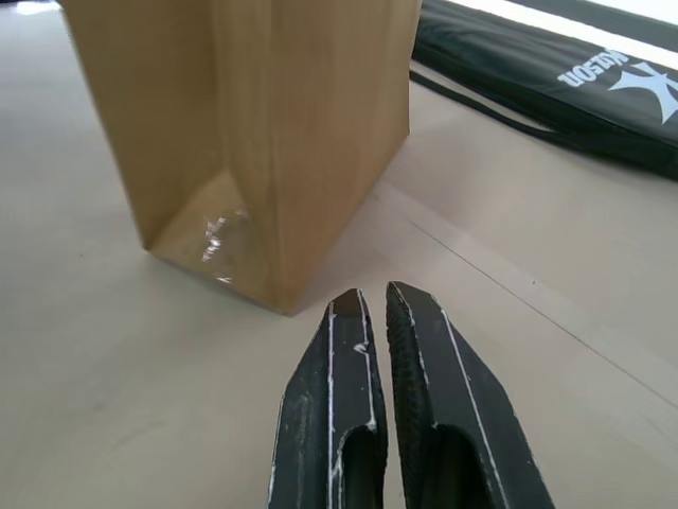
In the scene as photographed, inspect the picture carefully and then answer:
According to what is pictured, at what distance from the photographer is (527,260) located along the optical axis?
23.9cm

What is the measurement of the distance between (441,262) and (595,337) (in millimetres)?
84

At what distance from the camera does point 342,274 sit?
220 mm

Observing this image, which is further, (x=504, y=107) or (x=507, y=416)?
(x=504, y=107)

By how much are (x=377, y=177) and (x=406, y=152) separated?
0.05 m

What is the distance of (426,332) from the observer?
0.236ft

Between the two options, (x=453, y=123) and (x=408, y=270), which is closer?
(x=408, y=270)

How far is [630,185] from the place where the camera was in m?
0.30

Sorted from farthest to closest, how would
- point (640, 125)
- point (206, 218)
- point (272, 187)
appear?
point (640, 125)
point (206, 218)
point (272, 187)

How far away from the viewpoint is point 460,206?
0.881 ft

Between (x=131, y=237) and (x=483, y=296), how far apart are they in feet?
0.64

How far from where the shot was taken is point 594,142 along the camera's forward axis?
0.33 meters

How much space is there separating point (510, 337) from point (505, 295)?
27 millimetres

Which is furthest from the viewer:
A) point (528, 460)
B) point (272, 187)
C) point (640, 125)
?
point (640, 125)

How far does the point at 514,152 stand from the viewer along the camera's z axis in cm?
31.9

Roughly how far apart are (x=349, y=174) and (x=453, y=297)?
0.09m

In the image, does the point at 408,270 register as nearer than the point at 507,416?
No

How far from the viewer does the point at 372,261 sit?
229 mm

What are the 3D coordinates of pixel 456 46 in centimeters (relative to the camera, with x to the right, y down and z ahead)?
(12.0, -20.5, 40.8)

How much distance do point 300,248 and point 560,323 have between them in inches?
5.36

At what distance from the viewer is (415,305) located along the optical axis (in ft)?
0.26

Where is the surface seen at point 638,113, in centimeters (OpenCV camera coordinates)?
(23.7, -10.9, 32.0)

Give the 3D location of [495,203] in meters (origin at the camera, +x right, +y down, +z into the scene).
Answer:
(0.106, -0.034, 0.274)
